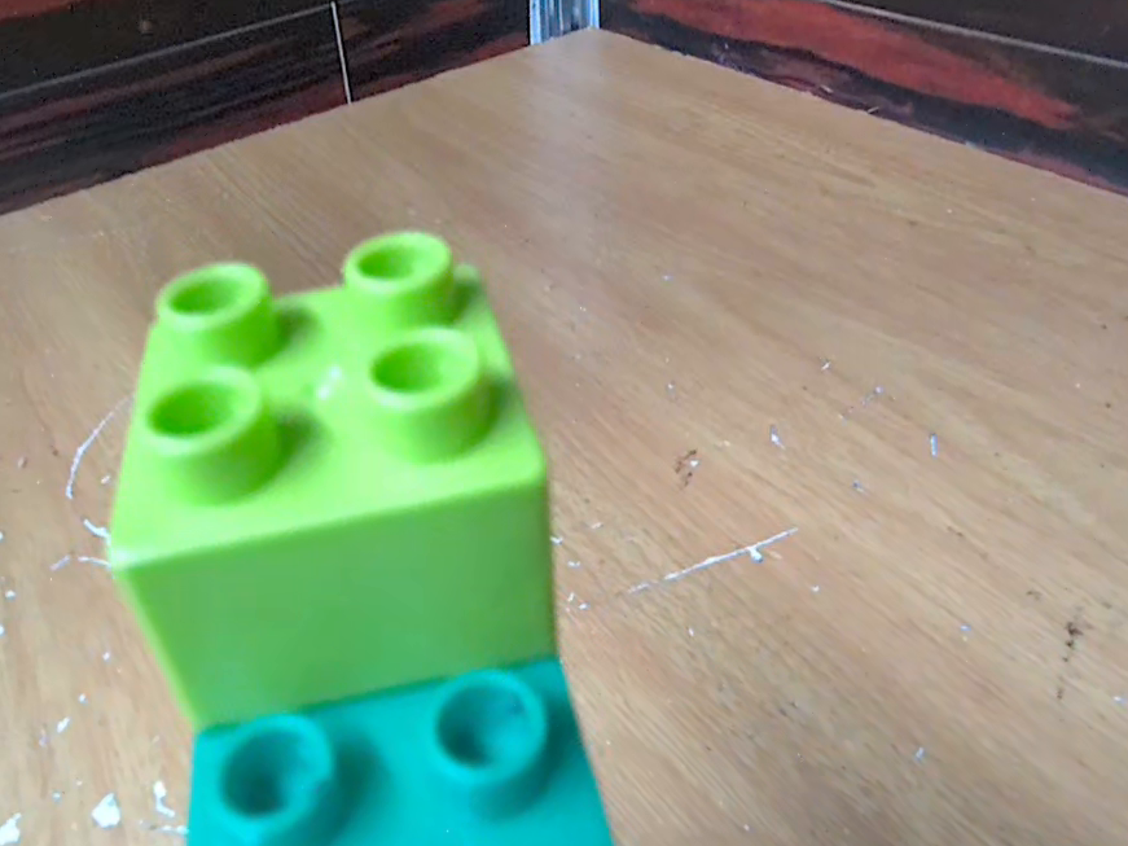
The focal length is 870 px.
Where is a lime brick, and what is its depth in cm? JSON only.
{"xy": [329, 513], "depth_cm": 6.2}
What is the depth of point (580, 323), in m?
0.371
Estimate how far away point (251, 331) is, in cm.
7.4
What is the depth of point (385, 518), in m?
0.063
